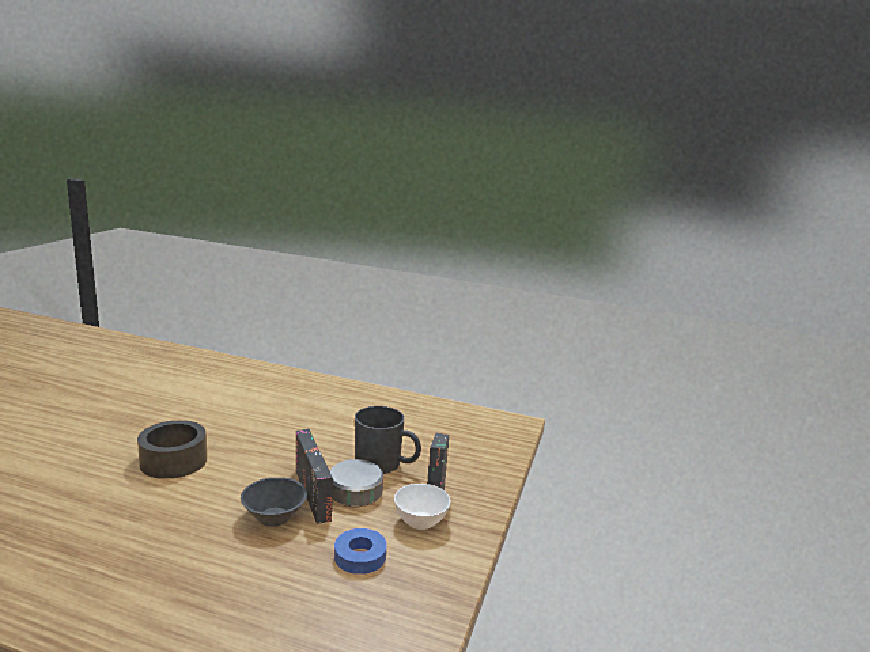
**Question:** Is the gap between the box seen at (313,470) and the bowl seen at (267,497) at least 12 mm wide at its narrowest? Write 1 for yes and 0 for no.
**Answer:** 0

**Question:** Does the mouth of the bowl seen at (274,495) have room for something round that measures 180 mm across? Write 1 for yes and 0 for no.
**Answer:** 0

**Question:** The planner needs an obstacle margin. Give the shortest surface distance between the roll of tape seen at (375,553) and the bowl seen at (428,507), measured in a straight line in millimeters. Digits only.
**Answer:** 43

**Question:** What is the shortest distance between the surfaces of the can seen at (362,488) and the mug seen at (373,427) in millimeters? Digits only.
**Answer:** 14

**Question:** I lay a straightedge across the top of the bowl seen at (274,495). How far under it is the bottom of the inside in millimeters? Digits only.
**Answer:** 35

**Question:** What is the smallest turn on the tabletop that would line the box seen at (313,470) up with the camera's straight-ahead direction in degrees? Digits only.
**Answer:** 24

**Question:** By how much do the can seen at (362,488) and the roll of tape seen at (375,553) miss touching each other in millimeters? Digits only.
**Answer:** 72

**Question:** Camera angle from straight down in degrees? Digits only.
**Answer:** 71

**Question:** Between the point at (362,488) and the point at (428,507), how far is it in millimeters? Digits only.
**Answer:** 103

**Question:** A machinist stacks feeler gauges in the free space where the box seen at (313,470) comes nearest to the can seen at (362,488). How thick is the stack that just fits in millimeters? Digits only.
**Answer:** 10

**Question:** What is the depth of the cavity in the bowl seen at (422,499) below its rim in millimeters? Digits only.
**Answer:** 36

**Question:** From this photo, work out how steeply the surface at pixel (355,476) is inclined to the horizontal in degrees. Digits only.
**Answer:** 0

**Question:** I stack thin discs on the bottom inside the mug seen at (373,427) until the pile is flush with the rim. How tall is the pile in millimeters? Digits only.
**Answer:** 82

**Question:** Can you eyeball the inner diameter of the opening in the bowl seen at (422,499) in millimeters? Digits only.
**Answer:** 78

